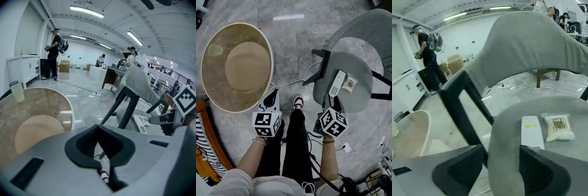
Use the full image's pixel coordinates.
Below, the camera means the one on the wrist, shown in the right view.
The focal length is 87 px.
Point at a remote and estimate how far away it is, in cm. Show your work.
Position in the image: (530, 131)
Edges: (520, 132), (541, 132)
Span in pixels = 541 - 520 = 21 px
Physical span: about 5.5 cm
Distance = focal length * physical span / span in pixels = 87 * 5.5 / 21 = 22.8 cm
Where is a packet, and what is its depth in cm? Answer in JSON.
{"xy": [559, 127], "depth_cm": 22.0}
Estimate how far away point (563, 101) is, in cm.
30.8
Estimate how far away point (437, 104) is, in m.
1.465
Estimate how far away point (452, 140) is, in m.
0.796
